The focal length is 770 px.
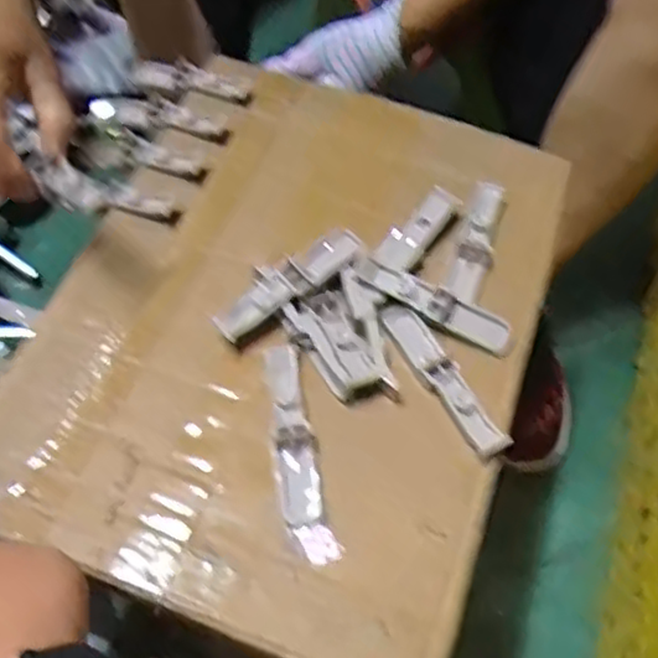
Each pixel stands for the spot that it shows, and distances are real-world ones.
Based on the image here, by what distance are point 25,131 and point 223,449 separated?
207 mm

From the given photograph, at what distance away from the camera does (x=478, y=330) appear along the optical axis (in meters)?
0.459

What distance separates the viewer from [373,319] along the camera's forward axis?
445mm

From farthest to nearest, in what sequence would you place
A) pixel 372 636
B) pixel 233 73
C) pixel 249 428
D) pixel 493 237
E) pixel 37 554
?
pixel 233 73 → pixel 493 237 → pixel 249 428 → pixel 372 636 → pixel 37 554

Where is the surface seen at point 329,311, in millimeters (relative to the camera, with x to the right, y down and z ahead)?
(0, -10, 446)

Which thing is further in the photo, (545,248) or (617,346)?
(617,346)

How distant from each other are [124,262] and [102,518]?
16.0 centimetres

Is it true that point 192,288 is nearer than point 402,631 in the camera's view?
No

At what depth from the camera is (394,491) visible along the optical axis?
41.3 centimetres

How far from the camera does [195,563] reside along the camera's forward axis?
379 millimetres

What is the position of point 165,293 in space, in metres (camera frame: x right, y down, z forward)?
(-0.100, -0.022, 0.466)

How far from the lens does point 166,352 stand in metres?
0.446

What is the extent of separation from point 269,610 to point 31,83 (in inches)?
12.33

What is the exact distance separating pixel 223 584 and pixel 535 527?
1.399 ft

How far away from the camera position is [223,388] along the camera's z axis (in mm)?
432

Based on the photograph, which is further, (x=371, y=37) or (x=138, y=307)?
(x=371, y=37)

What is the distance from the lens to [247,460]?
15.98 inches

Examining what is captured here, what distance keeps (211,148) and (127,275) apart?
0.110m

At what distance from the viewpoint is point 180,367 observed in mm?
441

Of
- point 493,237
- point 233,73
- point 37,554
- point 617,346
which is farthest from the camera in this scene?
point 617,346

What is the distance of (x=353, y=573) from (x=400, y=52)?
0.421m

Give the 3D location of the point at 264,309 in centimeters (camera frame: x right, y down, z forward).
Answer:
(-3.7, -1.2, 44.4)

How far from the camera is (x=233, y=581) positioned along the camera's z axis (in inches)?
14.87
